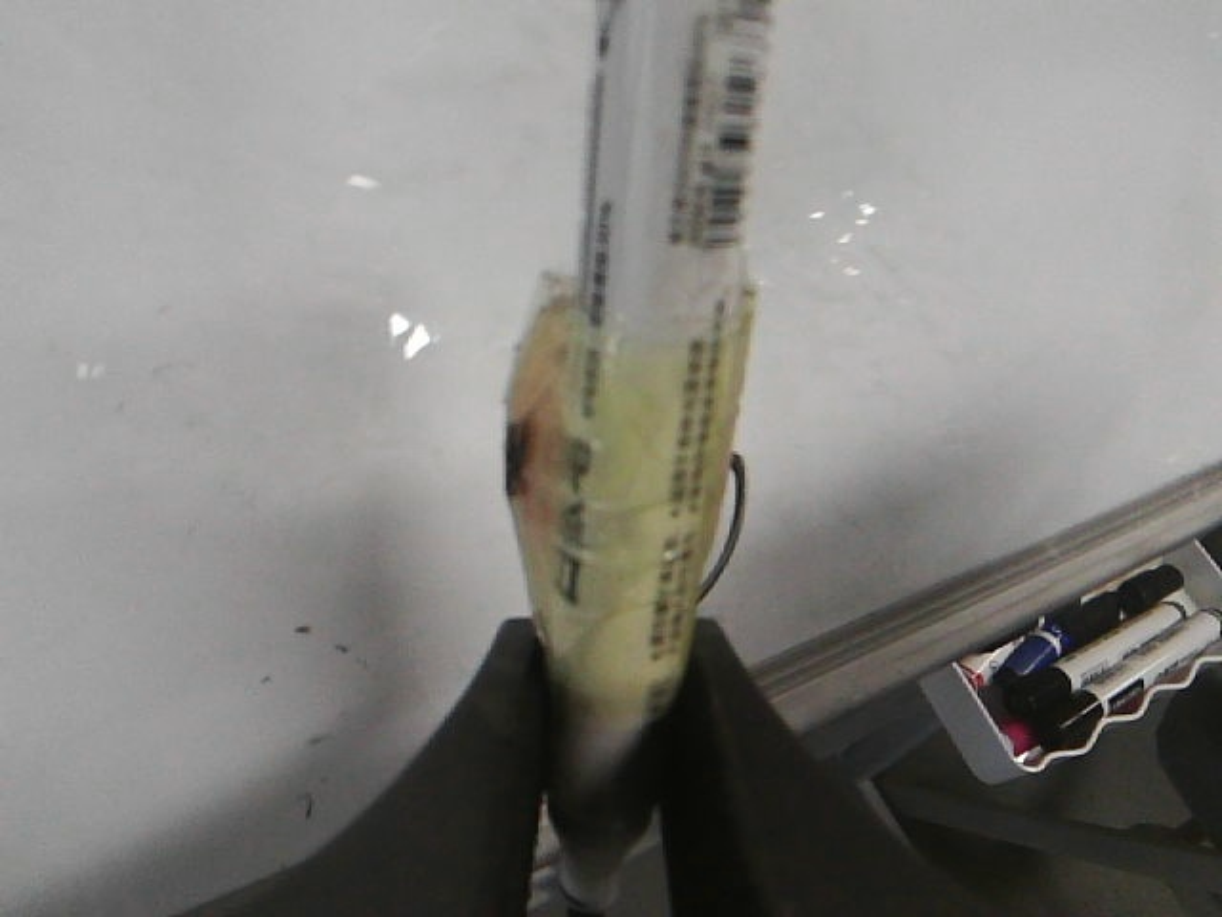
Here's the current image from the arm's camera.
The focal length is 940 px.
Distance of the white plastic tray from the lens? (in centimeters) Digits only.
41.5

